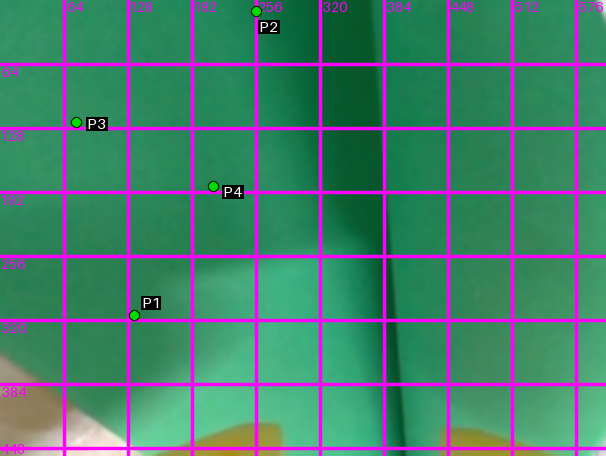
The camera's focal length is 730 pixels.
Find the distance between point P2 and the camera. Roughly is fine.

~95mm

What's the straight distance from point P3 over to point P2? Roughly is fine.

~27mm

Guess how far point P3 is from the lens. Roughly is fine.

~86mm

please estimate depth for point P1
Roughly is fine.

~99mm

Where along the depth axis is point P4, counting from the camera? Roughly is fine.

~99mm

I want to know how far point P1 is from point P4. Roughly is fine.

~20mm

